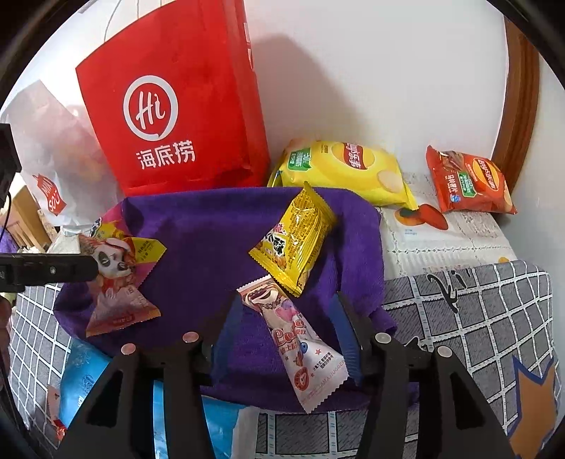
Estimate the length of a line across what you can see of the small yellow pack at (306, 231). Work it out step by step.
Physical span ≈ 8.2 cm
Opposite edges: (272, 276), (328, 205)
Span in pixels = √((328 − 272)² + (276 − 205)²) = 90 px
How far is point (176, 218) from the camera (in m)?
0.263
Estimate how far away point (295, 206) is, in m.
0.180
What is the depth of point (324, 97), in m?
0.266
